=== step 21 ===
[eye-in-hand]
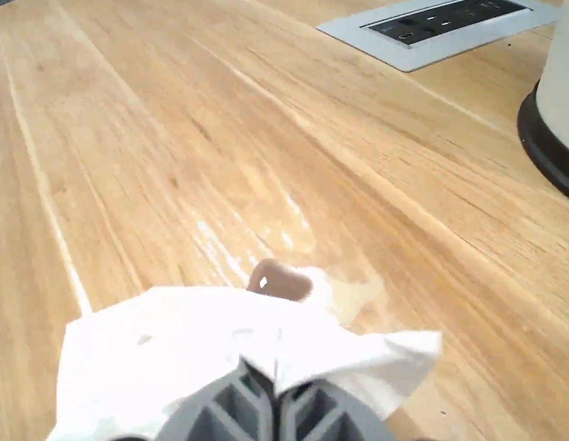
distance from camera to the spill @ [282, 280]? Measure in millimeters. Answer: 198 millimeters
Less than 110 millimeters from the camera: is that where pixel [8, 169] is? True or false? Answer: False
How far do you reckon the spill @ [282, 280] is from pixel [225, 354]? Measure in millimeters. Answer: 81 millimeters
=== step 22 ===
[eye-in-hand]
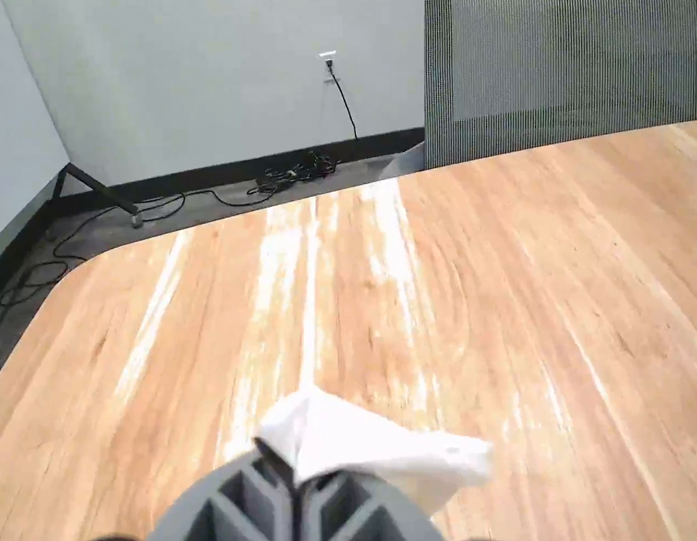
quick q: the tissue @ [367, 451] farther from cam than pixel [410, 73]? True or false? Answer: False
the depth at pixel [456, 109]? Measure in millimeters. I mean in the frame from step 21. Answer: 291 millimeters
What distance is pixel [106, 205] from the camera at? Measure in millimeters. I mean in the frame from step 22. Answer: 2639 millimeters
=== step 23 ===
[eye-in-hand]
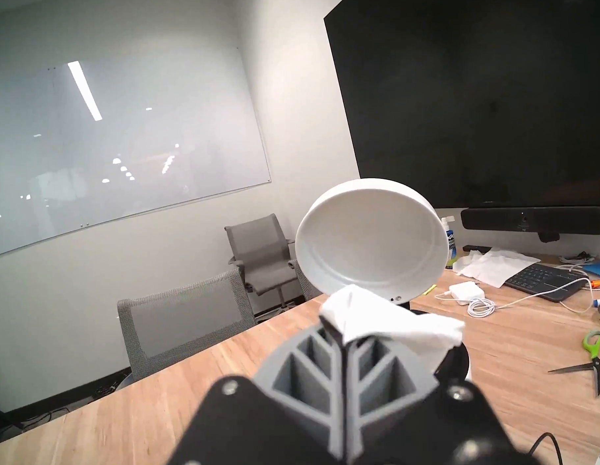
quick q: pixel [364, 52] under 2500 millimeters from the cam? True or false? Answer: True
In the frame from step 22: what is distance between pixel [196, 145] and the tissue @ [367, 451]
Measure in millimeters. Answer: 2543 millimeters
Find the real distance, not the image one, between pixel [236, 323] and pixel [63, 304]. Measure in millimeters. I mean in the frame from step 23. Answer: 1877 millimeters
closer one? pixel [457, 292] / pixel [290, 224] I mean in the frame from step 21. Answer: Pixel [457, 292]
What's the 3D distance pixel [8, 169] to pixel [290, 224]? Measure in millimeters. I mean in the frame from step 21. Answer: 205 millimeters
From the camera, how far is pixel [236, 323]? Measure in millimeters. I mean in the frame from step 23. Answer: 1163 millimeters
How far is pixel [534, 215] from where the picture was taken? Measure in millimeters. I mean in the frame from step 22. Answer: 540 millimeters
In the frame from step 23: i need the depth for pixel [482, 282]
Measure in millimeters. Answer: 906 millimeters
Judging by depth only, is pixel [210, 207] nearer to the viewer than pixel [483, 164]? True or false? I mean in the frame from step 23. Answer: False
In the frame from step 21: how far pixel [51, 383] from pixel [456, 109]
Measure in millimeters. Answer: 288 millimeters
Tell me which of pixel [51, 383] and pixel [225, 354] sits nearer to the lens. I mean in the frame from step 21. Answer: Pixel [225, 354]
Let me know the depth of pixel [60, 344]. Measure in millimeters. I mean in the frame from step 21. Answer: 180 millimeters
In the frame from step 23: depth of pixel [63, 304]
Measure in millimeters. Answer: 2262 millimeters
